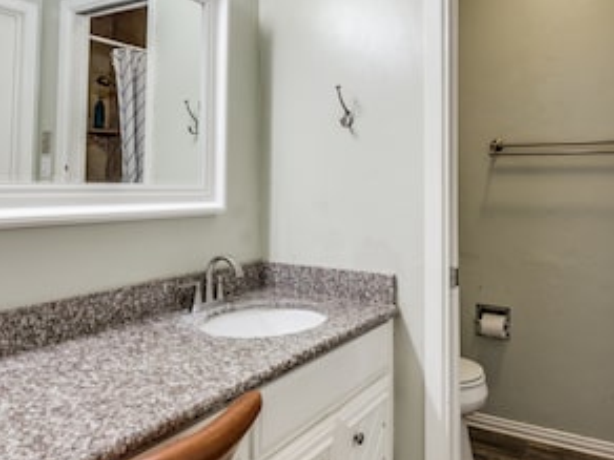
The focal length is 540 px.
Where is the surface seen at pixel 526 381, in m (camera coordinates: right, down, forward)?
(0.99, 0.67, 2.50)

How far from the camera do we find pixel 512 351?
253 cm

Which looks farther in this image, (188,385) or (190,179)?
(190,179)

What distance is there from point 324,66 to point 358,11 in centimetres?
21

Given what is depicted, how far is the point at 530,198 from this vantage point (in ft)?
8.02

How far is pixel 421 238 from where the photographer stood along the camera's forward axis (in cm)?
167

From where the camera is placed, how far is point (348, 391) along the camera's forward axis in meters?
1.48

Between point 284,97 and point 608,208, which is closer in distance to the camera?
point 284,97

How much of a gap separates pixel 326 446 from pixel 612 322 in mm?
1543

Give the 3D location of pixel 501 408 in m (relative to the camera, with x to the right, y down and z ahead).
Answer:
(0.90, 0.82, 2.57)

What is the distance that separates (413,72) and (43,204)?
1.12 metres

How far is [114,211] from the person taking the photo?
4.70ft

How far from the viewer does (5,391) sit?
1.00 meters

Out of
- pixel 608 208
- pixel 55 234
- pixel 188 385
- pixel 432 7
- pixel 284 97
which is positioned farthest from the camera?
pixel 608 208

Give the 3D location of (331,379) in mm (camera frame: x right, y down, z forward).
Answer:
(59, 373, 1386)

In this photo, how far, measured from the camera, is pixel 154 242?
1585mm

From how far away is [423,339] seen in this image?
5.56 feet

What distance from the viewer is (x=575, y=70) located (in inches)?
91.0

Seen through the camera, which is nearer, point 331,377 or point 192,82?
point 331,377

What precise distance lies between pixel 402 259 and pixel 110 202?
90cm

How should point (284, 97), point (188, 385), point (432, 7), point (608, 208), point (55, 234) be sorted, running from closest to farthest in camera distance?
point (188, 385) < point (55, 234) < point (432, 7) < point (284, 97) < point (608, 208)

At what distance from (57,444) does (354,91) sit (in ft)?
4.39

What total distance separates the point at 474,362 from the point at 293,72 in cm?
148
